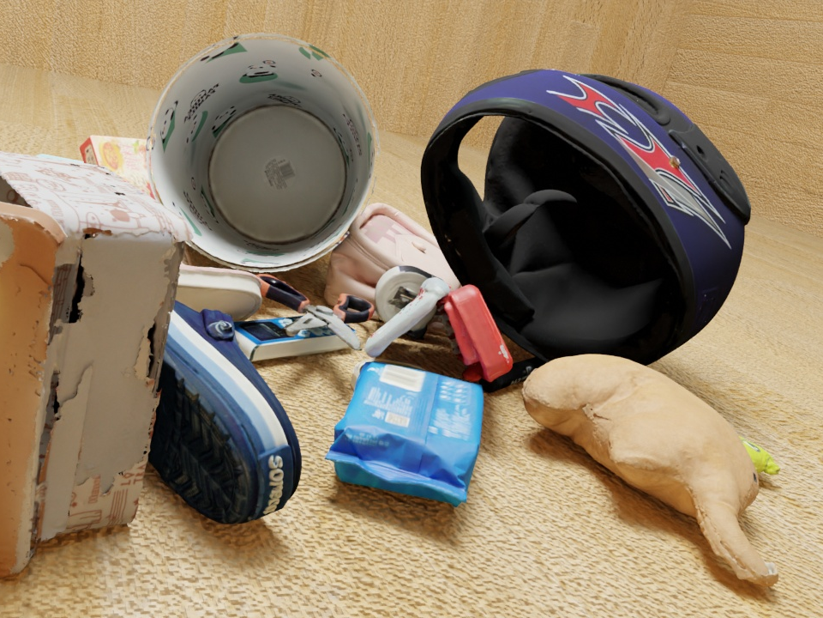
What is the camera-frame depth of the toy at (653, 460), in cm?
57.6
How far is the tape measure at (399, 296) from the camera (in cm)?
79.3
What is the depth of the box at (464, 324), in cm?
67.1
